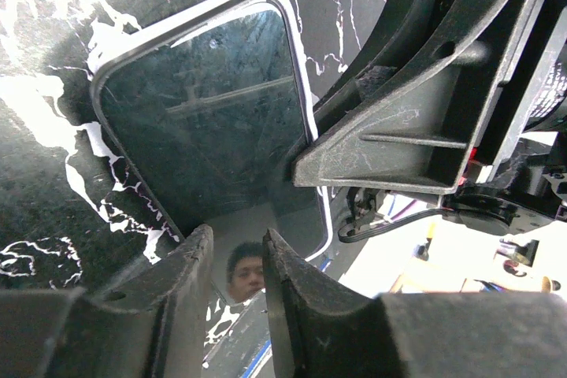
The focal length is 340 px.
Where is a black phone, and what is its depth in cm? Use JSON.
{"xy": [199, 108], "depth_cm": 12.5}
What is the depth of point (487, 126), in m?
0.156
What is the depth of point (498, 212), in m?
0.303
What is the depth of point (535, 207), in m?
0.286
